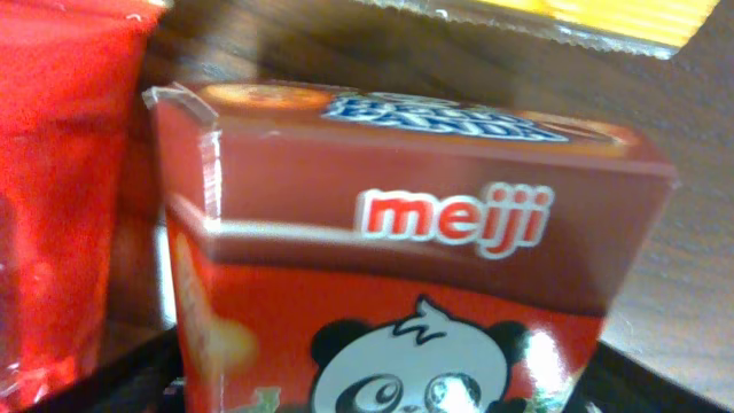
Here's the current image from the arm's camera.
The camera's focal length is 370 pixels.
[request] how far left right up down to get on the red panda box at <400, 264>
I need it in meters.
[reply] 0.006 m to the right and 0.042 m up
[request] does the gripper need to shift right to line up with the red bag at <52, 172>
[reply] no
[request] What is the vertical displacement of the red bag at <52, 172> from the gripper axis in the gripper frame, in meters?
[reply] 0.047 m up
